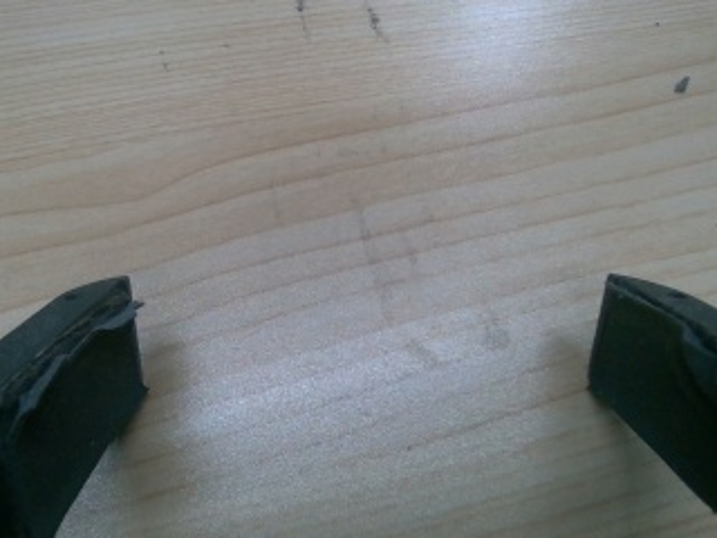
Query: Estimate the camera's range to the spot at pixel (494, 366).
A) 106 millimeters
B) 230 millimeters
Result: A
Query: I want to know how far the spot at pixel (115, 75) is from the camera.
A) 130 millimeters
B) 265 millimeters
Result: A
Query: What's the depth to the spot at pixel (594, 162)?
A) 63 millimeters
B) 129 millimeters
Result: B
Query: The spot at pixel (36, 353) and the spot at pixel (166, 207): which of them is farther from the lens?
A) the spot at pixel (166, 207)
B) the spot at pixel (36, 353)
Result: A
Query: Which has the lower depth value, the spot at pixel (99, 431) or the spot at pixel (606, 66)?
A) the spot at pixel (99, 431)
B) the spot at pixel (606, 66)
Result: A
